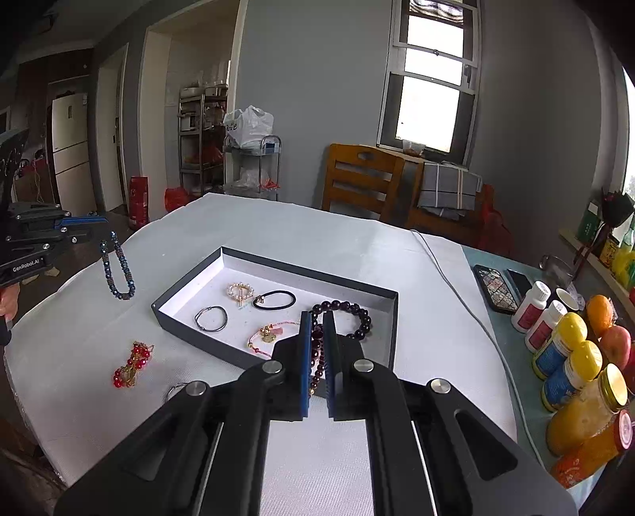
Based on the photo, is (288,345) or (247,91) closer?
(288,345)

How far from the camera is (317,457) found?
17.4 cm

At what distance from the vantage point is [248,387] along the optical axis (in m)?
0.061

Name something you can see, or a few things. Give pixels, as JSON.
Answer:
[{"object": "blue beaded bracelet", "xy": [118, 270]}, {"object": "tray", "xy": [178, 318]}]

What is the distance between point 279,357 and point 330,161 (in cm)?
132.3

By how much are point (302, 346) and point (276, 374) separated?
1.9 centimetres

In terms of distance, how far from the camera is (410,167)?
1.109 meters

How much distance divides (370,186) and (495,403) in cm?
116.8

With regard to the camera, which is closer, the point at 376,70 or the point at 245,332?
the point at 245,332

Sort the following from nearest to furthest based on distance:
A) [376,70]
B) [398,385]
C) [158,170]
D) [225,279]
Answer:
[398,385] → [225,279] → [376,70] → [158,170]

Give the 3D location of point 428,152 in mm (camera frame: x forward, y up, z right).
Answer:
(1121, 580, 615)

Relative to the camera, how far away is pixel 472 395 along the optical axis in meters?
0.228

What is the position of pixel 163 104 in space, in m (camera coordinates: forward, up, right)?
(1.716, 1.551, -1.510)

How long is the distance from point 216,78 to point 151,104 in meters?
0.976

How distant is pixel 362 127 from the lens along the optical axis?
1183mm

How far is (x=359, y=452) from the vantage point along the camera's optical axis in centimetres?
18.0

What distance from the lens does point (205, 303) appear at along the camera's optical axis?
33.2 centimetres

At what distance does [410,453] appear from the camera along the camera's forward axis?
3.8 cm
